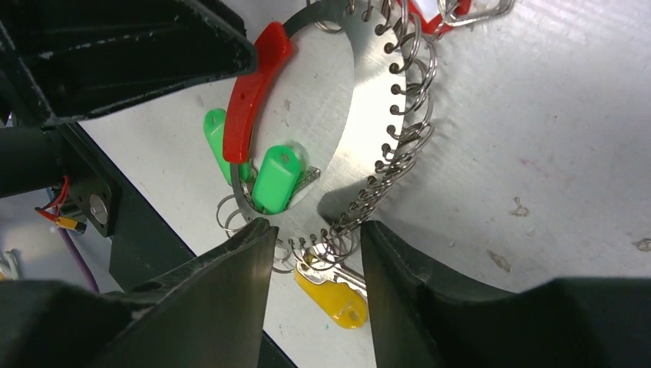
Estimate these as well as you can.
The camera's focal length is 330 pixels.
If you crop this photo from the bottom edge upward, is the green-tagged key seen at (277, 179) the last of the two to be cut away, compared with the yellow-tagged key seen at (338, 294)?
Yes
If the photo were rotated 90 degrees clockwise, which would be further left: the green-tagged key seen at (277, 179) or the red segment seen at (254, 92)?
The green-tagged key
